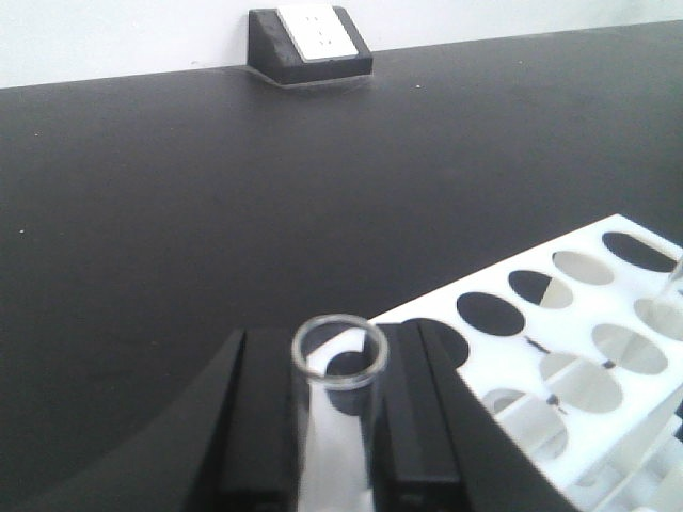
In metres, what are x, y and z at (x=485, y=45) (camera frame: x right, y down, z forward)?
(0.272, -0.333, 0.936)

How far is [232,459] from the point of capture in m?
0.078

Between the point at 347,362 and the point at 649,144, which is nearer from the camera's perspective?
the point at 347,362

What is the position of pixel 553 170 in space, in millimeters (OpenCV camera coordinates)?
(221, -63, 528)

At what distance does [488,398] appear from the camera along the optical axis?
0.156m

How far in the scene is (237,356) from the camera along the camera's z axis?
10.1cm

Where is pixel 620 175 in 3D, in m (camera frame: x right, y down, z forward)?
(0.288, -0.058, 0.529)

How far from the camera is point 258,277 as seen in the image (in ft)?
1.139

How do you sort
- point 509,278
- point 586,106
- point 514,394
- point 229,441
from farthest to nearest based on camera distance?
point 586,106 → point 509,278 → point 514,394 → point 229,441

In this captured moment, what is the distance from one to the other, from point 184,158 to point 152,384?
0.259 m

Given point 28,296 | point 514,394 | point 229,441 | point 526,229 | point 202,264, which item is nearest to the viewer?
point 229,441

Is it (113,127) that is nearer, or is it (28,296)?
(28,296)

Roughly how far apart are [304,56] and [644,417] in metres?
0.590

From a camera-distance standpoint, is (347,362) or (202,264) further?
(202,264)

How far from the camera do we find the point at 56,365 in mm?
274

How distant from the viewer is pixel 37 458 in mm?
231

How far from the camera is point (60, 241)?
36.1 centimetres

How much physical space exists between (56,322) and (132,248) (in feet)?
0.255

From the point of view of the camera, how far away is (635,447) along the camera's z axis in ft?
0.712

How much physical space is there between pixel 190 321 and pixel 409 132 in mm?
358

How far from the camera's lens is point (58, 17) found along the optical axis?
546 mm

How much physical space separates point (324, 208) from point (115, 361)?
20.4 cm

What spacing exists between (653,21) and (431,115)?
0.969 metres
